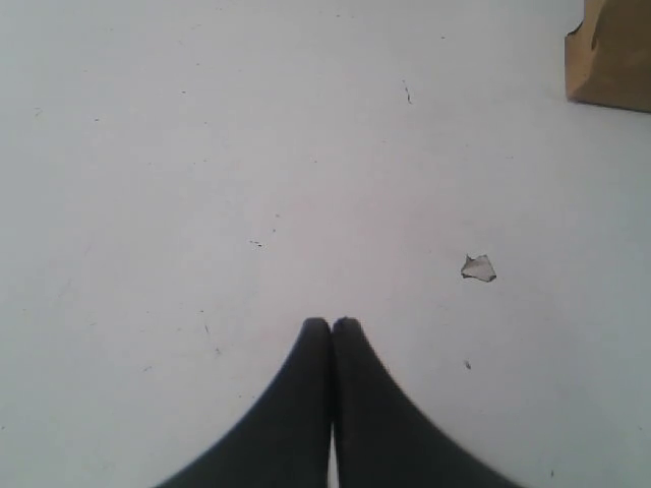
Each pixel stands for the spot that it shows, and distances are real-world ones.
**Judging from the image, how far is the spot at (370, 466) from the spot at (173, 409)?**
About 20.6 cm.

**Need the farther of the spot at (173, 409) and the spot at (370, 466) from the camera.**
The spot at (173, 409).

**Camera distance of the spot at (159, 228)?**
About 33.8 cm.

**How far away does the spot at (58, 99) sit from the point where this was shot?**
About 46.1 cm.

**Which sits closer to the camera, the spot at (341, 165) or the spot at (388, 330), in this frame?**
The spot at (388, 330).

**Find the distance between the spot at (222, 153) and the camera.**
About 40.2 cm.

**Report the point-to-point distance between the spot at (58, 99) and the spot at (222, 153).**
About 18.0 cm.

